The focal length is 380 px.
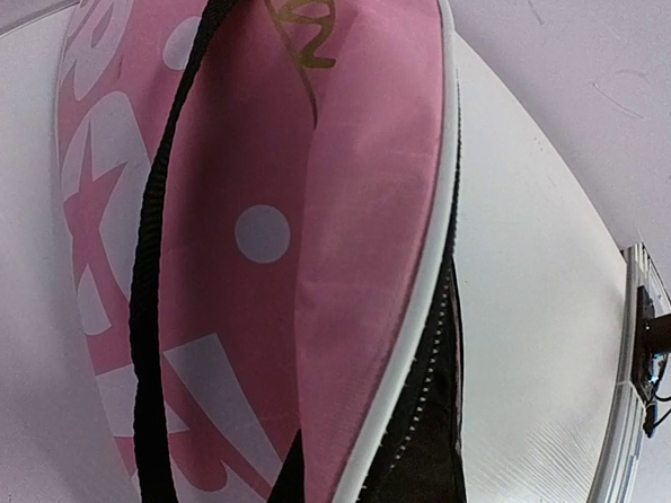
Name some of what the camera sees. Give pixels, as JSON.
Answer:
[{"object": "bag", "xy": [356, 206]}]

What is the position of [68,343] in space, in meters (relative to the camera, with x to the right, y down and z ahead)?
(-0.134, 0.047, 0.158)

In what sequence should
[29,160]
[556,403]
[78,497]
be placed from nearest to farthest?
[78,497], [29,160], [556,403]

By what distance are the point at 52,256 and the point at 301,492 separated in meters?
0.182

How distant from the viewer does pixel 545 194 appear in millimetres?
450

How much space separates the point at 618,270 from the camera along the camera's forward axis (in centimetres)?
52.3

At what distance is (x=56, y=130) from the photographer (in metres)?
0.185

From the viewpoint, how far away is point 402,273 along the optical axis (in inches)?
2.55

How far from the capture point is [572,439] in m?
0.326

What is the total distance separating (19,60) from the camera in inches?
7.13

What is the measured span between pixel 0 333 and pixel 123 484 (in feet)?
0.324

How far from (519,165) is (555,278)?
0.146 m

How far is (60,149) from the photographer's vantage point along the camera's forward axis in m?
0.181

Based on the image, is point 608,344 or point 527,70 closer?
point 608,344

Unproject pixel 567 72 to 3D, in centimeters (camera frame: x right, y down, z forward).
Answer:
(35.8, -27.0, 47.0)

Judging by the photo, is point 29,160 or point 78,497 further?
point 29,160

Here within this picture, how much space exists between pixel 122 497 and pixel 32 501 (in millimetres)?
49

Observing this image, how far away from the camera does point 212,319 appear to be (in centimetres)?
11.2
